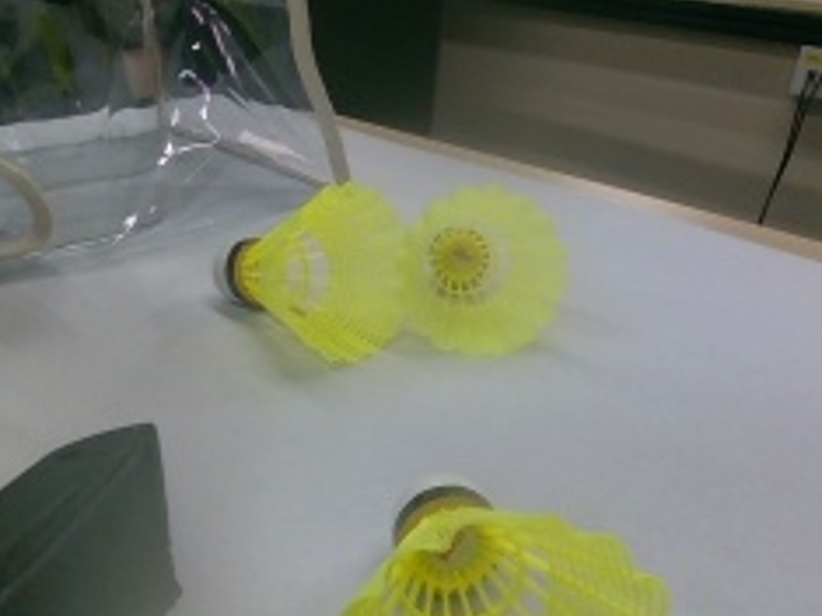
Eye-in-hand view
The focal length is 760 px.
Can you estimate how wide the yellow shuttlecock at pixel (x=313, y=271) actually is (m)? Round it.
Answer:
About 0.06 meters.
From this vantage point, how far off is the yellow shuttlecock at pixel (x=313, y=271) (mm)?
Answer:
About 294 millimeters.
